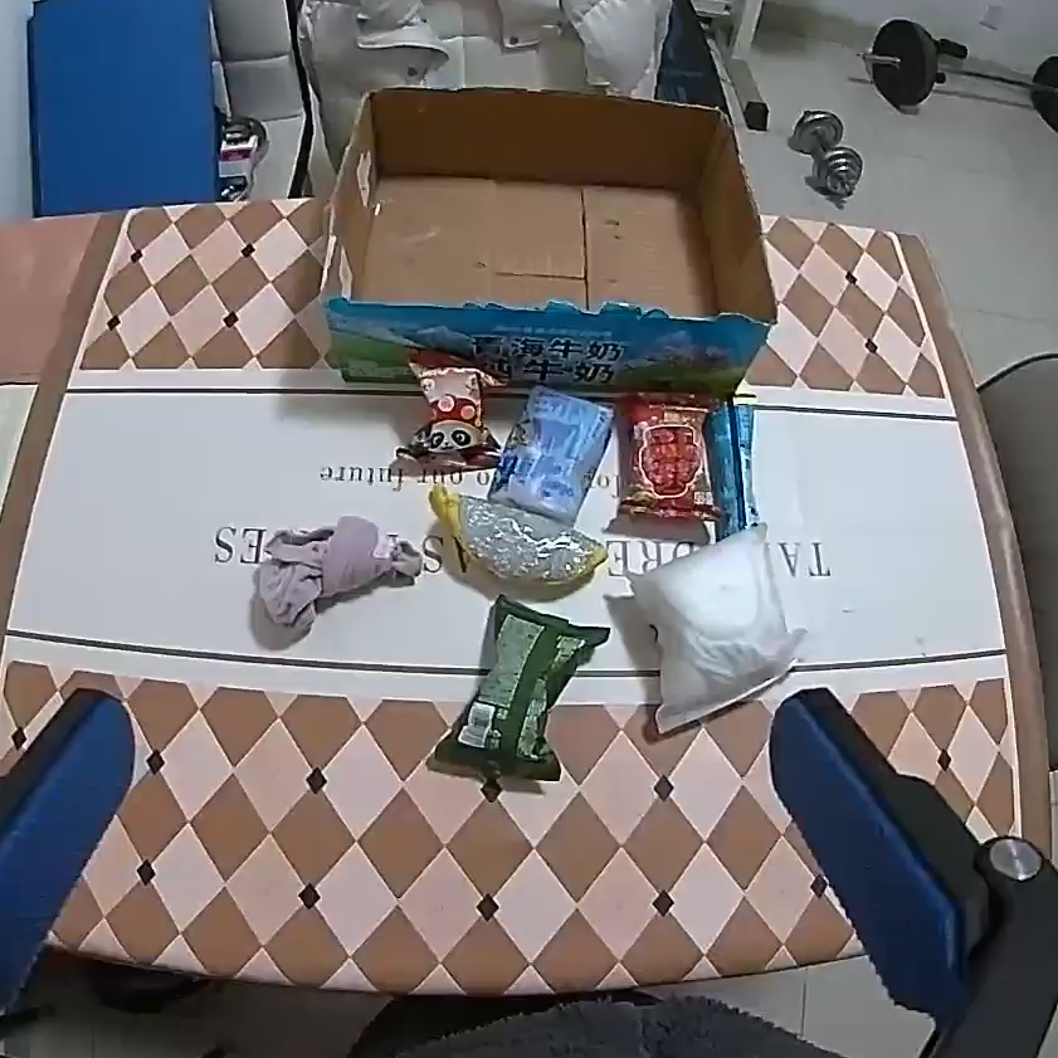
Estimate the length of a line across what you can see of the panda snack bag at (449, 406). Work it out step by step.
Physical size ≈ 8.6 cm
Opposite edges: (449, 356), (449, 471)
Apparent size = 471 − 356 = 115 px
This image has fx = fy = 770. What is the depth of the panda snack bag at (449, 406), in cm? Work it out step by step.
Depth = focal length × physical size ÷ apparent size = 770 × 8.6 ÷ 115 = 57.6 cm
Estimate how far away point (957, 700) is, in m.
0.494
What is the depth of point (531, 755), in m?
0.459
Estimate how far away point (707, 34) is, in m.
1.951
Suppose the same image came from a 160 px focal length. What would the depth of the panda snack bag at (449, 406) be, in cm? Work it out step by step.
Depth = focal length × physical size ÷ apparent size = 160 × 8.6 ÷ 115 = 12.0 cm
